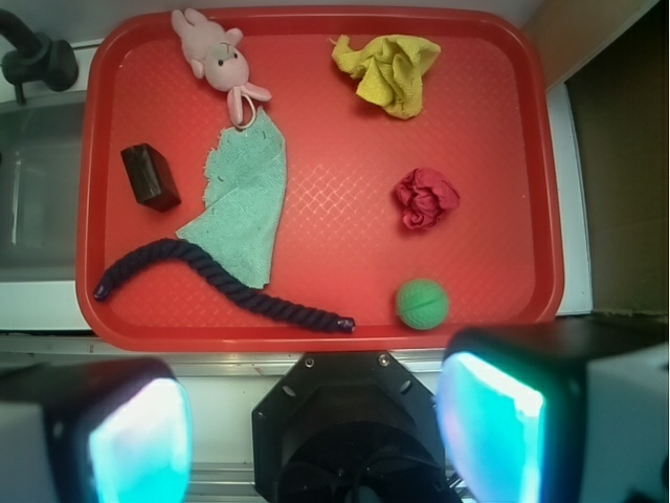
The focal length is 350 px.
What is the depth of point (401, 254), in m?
0.286
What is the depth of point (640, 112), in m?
0.235
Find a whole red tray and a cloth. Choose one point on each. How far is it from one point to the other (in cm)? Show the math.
Whole red tray: pixel (345, 252), depth: about 28.5 cm
Cloth: pixel (392, 65), depth: about 25.8 cm
Offset across the image: about 14.6 cm
Depth offset = 28.5 - 25.8 = 2.7 cm
Straight-line distance = sqrt(offset across the image^2 + depth offset^2) = sqrt(14.6^2 + 2.7^2) = 14.8 cm
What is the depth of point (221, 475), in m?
0.271
